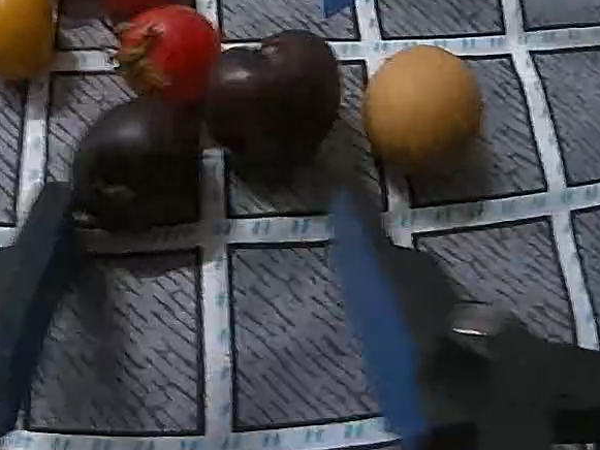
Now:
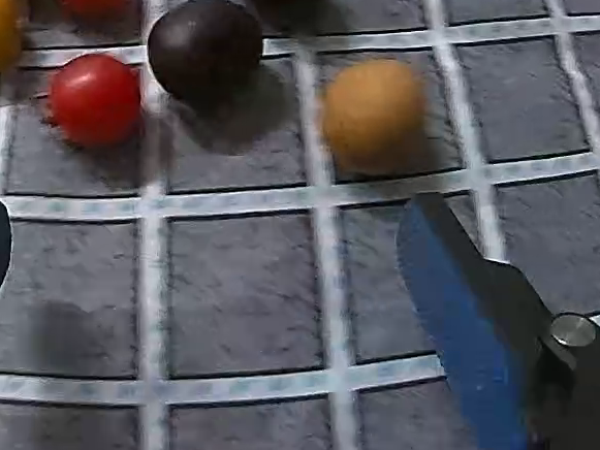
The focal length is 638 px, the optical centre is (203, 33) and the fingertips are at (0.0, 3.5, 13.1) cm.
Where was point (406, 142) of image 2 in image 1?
[472, 152]
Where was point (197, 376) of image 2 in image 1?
[266, 426]
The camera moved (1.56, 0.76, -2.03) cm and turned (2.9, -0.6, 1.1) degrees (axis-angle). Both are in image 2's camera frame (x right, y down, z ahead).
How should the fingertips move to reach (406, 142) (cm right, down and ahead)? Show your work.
Match in image 1: (472, 152)
Lens distortion: too large to triangulate
Depth ≈ 13.5 cm
Right of the camera ≈ 4.5 cm
Down from the camera ≈ 2.4 cm
Offset = (right, down, depth) - fingertips = (4.5, 2.4, 13.5) - (0.0, 3.5, 13.1) = (4.5, -1.1, 0.4) cm
If I closed now, would that point be between the fingertips? maybe
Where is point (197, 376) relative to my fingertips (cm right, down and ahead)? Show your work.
Match in image 1: (266, 426)
Lens distortion: too large to triangulate
Depth ≈ 11.9 cm
Right of the camera ≈ -0.1 cm
Down from the camera ≈ 7.1 cm
Offset = (right, down, depth) - fingertips = (-0.1, 7.1, 11.9) - (0.0, 3.5, 13.1) = (-0.1, 3.6, -1.2) cm
If I closed now, would that point be between the fingertips? no
